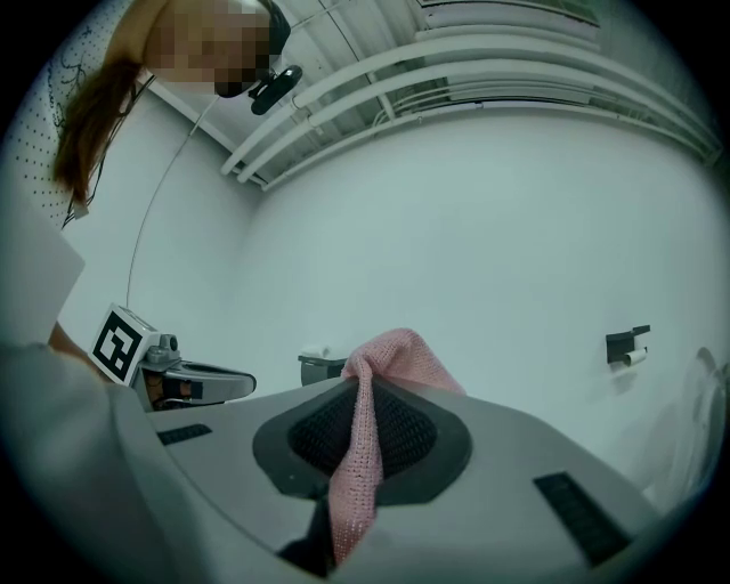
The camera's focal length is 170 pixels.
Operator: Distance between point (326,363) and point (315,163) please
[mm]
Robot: 1570 mm
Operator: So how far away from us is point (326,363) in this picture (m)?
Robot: 0.566 m
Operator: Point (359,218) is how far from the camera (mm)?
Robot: 839 mm
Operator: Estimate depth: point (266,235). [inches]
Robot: 47.9 in
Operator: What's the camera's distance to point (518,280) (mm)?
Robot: 469 mm
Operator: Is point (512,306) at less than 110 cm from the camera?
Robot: yep
